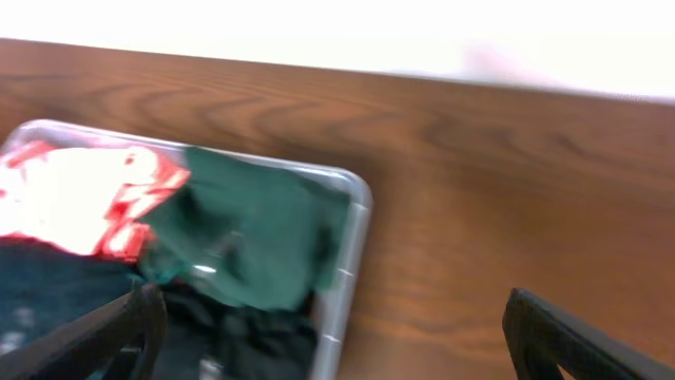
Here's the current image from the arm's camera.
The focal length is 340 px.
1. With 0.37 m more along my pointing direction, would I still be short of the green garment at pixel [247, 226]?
nope
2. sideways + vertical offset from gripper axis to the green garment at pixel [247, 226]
Go 0.078 m left and 0.085 m down.
